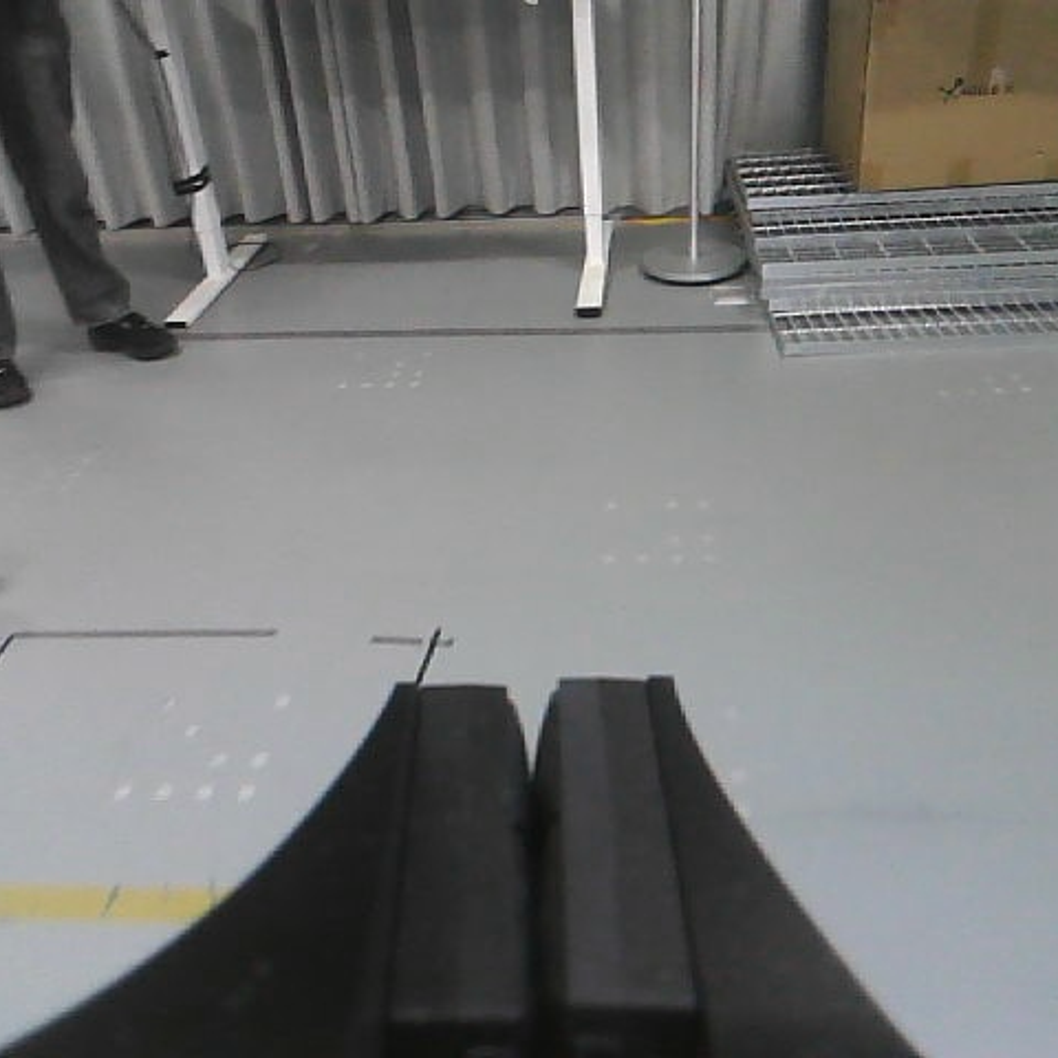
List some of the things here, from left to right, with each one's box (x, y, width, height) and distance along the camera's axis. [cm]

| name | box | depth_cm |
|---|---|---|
| gray curtain | [64, 0, 760, 227] | 312.9 |
| black shoe | [88, 313, 91, 48] | 254.8 |
| white metal stand | [143, 0, 124, 328] | 296.3 |
| white metal stand | [573, 0, 40, 317] | 271.7 |
| round metal pole base | [641, 240, 106, 47] | 278.3 |
| white metal stand | [641, 0, 106, 284] | 278.9 |

